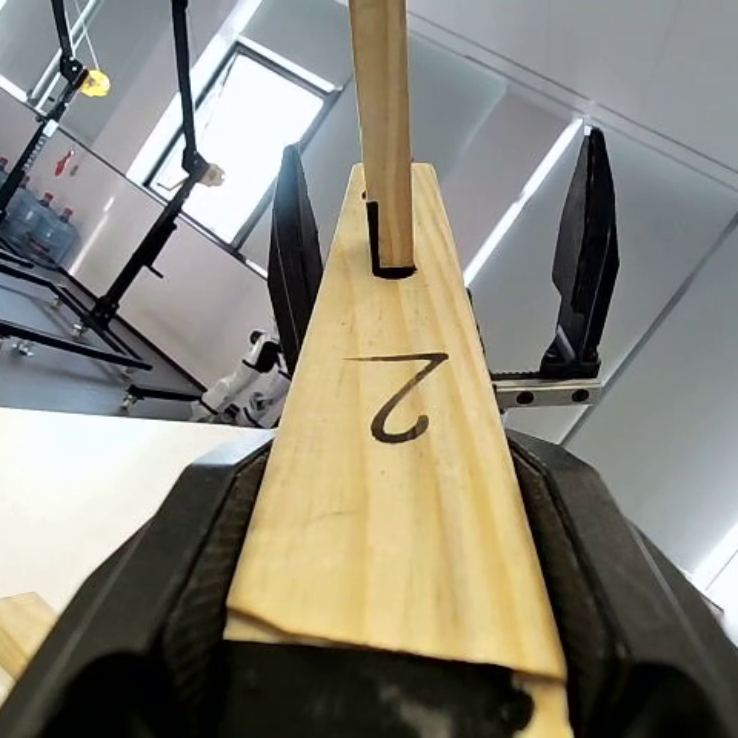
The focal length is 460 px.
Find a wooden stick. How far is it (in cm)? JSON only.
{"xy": [377, 108], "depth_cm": 11.1}
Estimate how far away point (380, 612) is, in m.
0.061
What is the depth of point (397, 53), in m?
0.103
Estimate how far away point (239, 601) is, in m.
0.062
